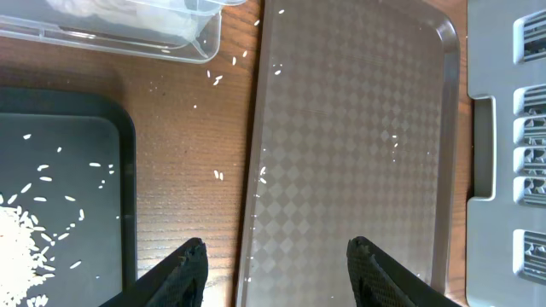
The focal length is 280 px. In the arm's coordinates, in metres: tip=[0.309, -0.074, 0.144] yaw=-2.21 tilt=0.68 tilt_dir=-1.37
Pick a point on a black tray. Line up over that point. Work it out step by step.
Black tray: pixel (74, 122)
Where the gripper would land: (185, 198)
Error right in the picture ≈ -0.077 m
Error up in the picture ≈ 0.057 m
Picture right, in the arm's axes = (cos(yaw), sin(yaw)) = (cos(-2.21), sin(-2.21)) = (-0.597, -0.803)
Picture up, in the arm's axes = (-sin(yaw), cos(yaw)) = (0.803, -0.597)
Move = error right * picture right + error up * picture up = -0.077 * (-0.597, -0.803) + 0.057 * (0.803, -0.597) = (0.092, 0.028) m
Goal = tip + move = (0.309, -0.074) + (0.092, 0.028) = (0.401, -0.046) m
Distance to move = sqrt(0.092^2 + 0.028^2) = 0.096 m
Lined up already (within 0.02 m)? 0.096 >= 0.02, so no
